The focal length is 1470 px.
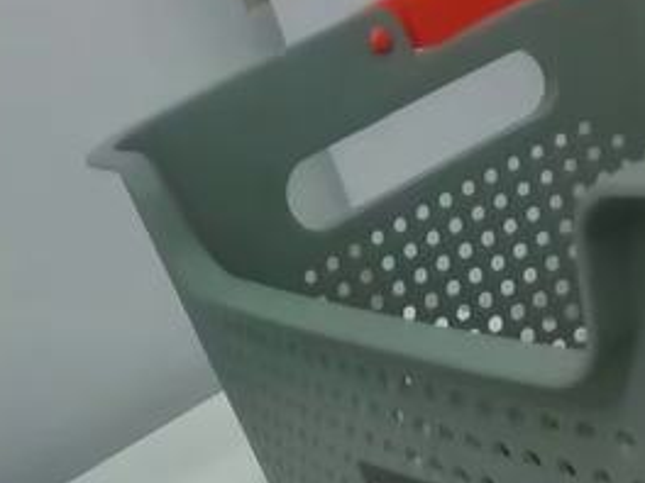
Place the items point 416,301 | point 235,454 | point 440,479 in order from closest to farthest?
point 440,479 < point 416,301 < point 235,454

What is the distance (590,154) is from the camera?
22.10 inches

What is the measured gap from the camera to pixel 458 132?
2.465 ft

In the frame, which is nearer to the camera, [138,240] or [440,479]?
[440,479]

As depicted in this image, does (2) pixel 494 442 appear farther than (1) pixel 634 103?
No

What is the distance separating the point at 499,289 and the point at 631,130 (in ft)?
0.25

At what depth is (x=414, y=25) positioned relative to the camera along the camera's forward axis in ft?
1.73

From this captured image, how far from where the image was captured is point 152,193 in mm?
413

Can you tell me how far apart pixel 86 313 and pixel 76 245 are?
40 mm

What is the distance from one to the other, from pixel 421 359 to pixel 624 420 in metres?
0.05

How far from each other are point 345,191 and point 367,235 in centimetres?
31.4

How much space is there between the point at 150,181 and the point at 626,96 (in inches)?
8.64

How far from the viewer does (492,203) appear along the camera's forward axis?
1.805 ft

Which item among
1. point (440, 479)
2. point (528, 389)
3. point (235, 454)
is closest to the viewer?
point (528, 389)

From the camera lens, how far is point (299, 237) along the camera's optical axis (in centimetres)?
51.7

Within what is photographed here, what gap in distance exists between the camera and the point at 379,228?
0.53 meters

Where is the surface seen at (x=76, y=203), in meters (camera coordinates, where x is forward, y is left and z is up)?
(0.813, 0.136, 0.021)

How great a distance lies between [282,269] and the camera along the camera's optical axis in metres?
0.51

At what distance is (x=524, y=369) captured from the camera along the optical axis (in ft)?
0.87

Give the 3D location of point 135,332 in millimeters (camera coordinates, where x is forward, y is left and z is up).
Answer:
(839, 107, -52)

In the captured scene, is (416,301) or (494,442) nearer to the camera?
(494,442)

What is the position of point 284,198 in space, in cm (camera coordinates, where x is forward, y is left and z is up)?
(51.2, 1.3, 1.5)

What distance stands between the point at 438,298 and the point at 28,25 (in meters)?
0.34
